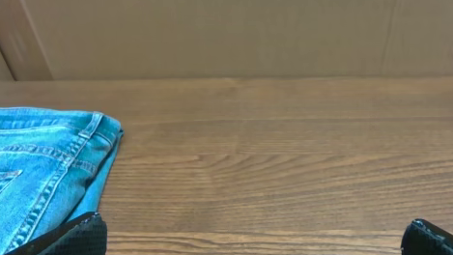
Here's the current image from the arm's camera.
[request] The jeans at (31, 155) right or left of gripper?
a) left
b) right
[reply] a
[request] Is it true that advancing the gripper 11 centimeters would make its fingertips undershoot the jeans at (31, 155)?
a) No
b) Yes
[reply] b
